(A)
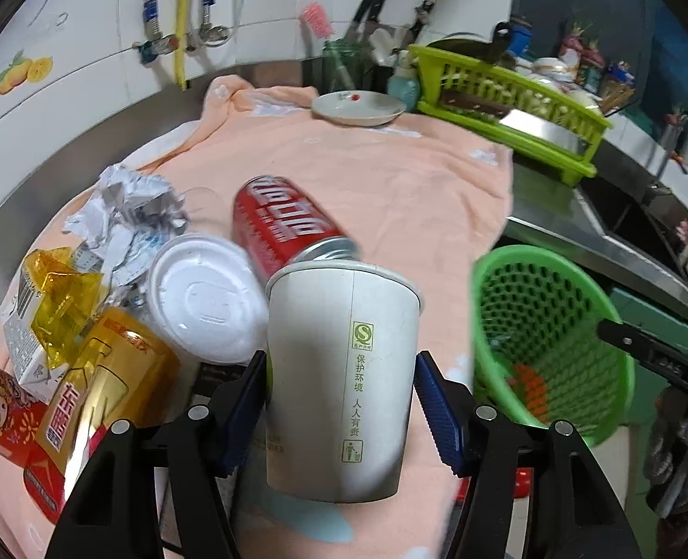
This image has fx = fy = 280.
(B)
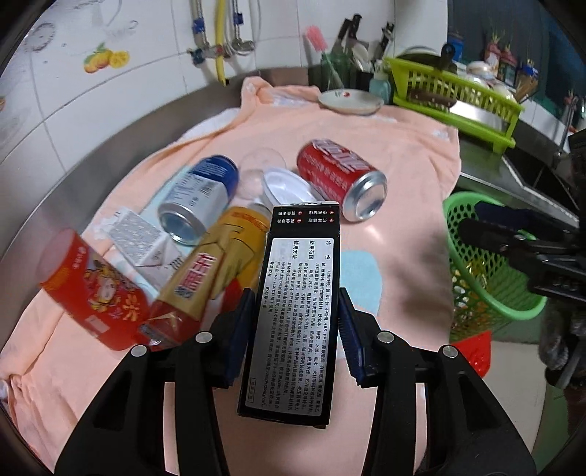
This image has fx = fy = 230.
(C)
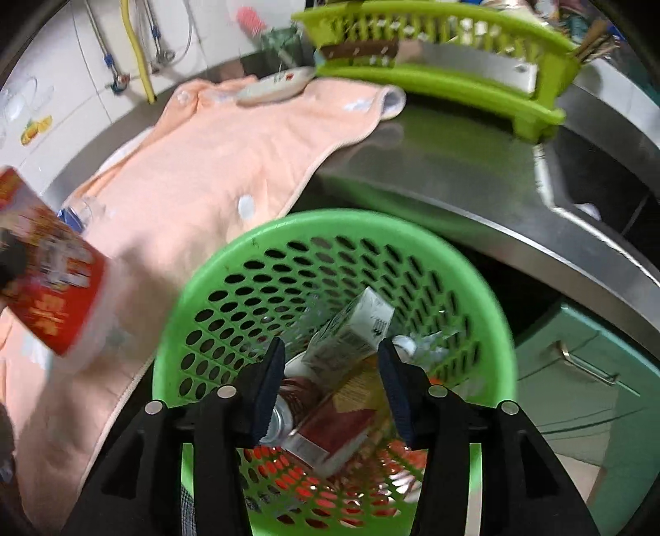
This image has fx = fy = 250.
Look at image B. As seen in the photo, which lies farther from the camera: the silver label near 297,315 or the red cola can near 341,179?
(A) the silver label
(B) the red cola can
(B) the red cola can
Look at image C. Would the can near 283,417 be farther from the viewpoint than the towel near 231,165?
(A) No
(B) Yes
(A) No
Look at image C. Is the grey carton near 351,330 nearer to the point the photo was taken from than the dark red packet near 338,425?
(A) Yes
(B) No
(B) No
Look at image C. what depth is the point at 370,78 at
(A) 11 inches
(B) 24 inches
(A) 11 inches
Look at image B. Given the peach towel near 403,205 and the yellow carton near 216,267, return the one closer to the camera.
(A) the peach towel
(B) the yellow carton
(B) the yellow carton
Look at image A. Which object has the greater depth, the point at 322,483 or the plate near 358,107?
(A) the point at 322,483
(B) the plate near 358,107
(B) the plate near 358,107
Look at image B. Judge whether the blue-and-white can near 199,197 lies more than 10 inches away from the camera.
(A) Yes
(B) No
(B) No
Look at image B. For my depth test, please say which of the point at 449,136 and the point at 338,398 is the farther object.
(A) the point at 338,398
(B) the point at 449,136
(B) the point at 449,136
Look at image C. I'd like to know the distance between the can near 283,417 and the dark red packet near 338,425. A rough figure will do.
2 inches
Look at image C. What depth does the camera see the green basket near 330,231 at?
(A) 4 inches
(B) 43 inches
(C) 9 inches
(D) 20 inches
(C) 9 inches
